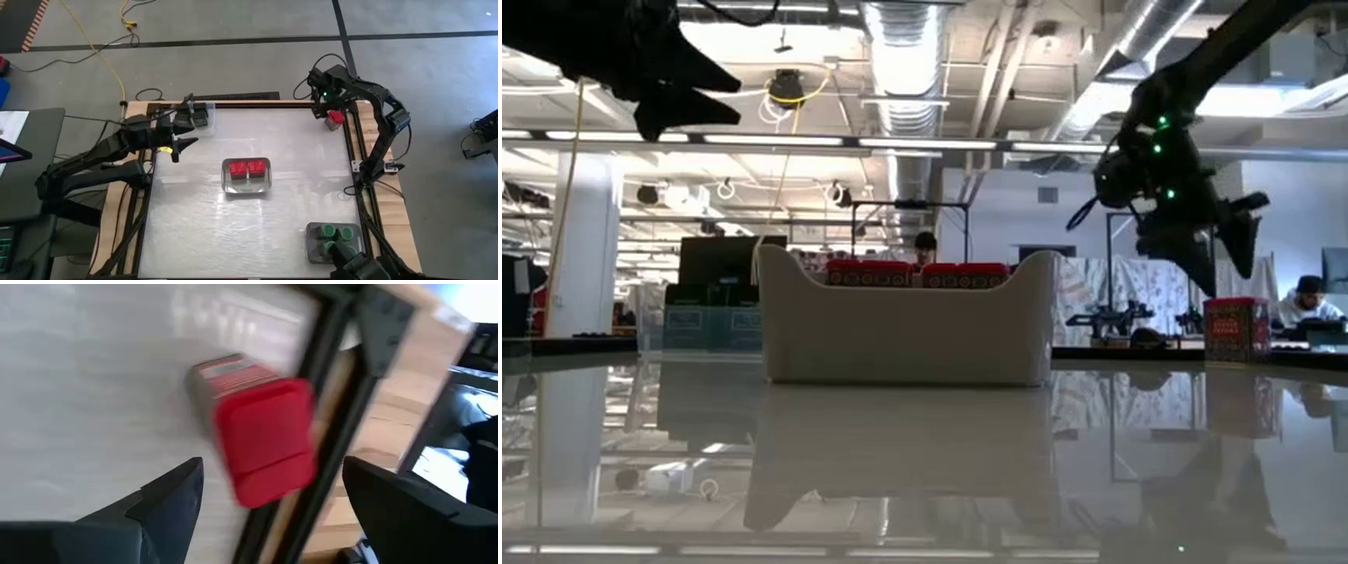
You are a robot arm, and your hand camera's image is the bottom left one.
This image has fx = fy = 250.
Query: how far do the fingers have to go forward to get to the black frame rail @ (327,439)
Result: It's 0.14 m.
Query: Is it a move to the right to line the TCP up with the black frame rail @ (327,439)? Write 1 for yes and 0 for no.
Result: 1
